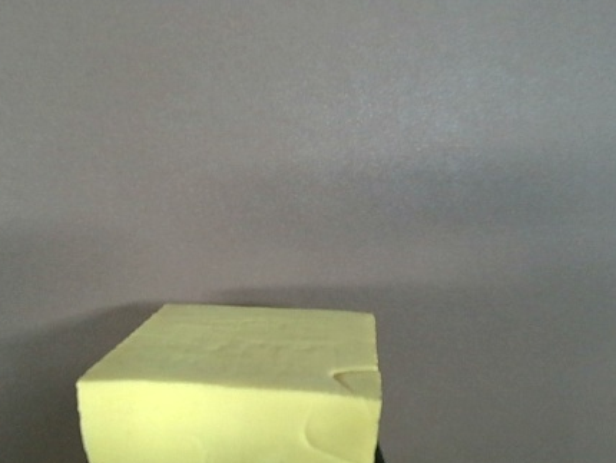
Is pixel (482, 235) nearer the camera than pixel (78, 49), or is it the reverse?
A: pixel (78, 49) B: pixel (482, 235)
Answer: A: pixel (78, 49)
Give the range difference of pixel (397, 356) relative to pixel (341, 400).
A: 117 millimeters B: 190 millimeters
Answer: A: 117 millimeters
Pixel (42, 439) is how far from the camera?
A: 79 millimeters B: 188 millimeters C: 122 millimeters D: 51 millimeters
Answer: B: 188 millimeters
From this vantage point, how far off is pixel (17, 152)?
A: 180 millimeters B: 326 millimeters
Answer: A: 180 millimeters
How far are pixel (17, 152) and pixel (218, 257) from each other?
A: 76 millimeters B: 162 millimeters
Answer: A: 76 millimeters
Camera distance of pixel (218, 257)?
A: 44 millimeters B: 94 millimeters C: 200 millimeters
Answer: C: 200 millimeters
